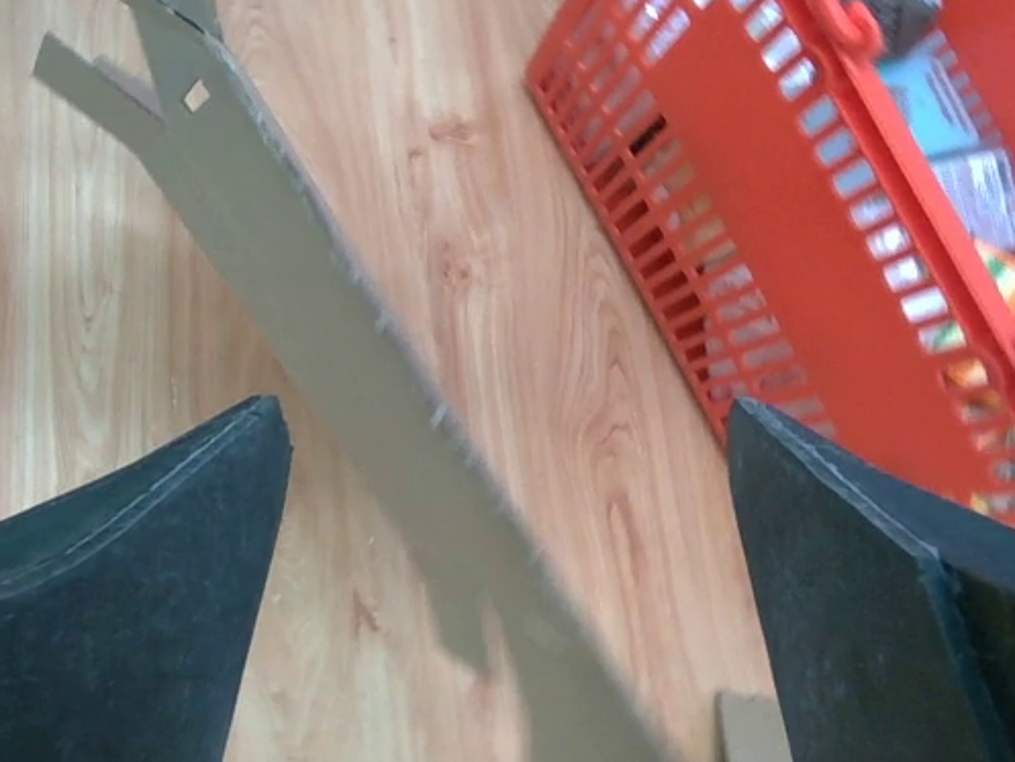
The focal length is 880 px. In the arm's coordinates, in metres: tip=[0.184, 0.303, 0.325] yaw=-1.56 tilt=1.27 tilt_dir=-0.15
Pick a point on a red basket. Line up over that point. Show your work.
Red basket: at (752, 168)
Where the gripper would land: (202, 560)
Offset right in the picture ≈ 0.211 m
Offset up in the picture ≈ 0.181 m
Picture right, in the arm's axes = (cos(yaw), sin(yaw)) = (cos(-1.56), sin(-1.56)) = (0.011, -1.000)
Picture up, in the arm's axes = (-sin(yaw), cos(yaw)) = (1.000, 0.011)
Move = offset right · picture right + offset up · picture up = 0.211 · (0.011, -1.000) + 0.181 · (1.000, 0.011) = (0.183, -0.209) m
Target = tip + move = (0.184, 0.303) + (0.183, -0.209) = (0.367, 0.094) m
Distance to move = √(0.183² + (-0.209)²) = 0.278 m
Lined up before the move (within 0.02 m)? 0.278 ≥ 0.02, so no
